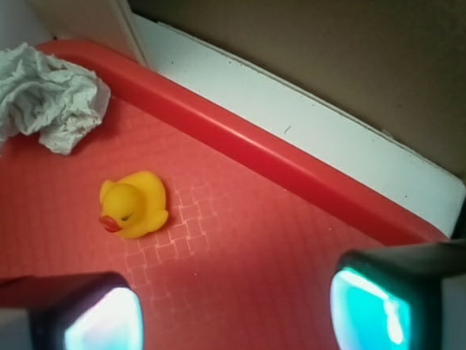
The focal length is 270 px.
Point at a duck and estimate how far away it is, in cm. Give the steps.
Pixel: (134, 201)
Opposite edges: (102, 208), (166, 201)
Apparent span = √((166 - 102)² + (208 - 201)²) = 64 px
True span ≈ 2.8 cm
Depth = focal length × true span / apparent span = 270 × 2.8 / 64 = 11.8 cm
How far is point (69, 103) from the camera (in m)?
0.122
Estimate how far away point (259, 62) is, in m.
0.158
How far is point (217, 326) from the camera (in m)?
0.128
